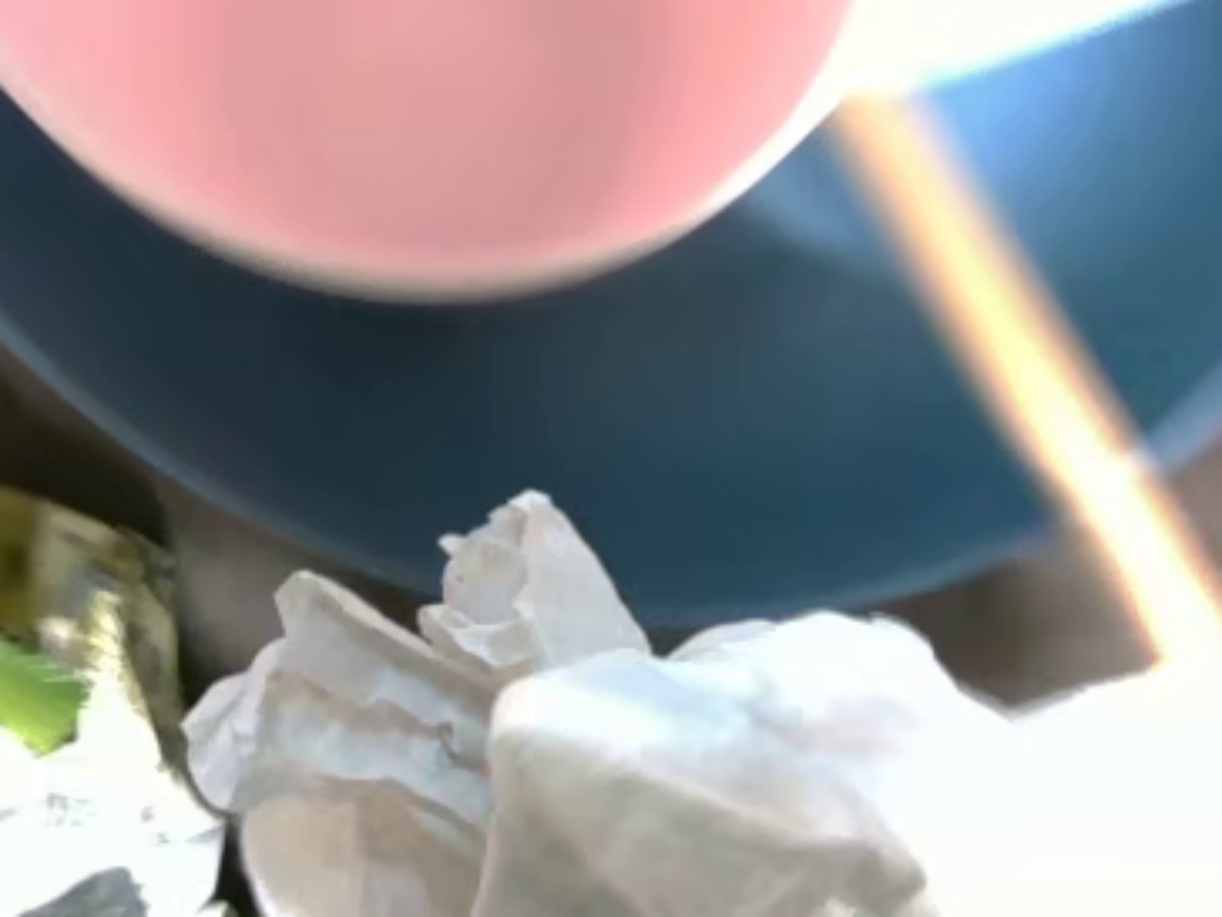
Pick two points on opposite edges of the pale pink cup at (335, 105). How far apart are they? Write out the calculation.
Physical size: about 5.7 cm
Edge pixels: (21, 105), (830, 105)
Apparent size = 830 - 21 = 809 px
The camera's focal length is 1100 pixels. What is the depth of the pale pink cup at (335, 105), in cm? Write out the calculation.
Depth = focal length * physical size / apparent size = 1100 * 5.7 / 809 = 7.8 cm
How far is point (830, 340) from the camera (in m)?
0.16
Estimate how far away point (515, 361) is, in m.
0.16
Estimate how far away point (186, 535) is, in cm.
16.2
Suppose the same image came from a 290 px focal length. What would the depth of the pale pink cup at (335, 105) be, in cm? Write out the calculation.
Depth = focal length * physical size / apparent size = 290 * 5.7 / 809 = 2.0 cm
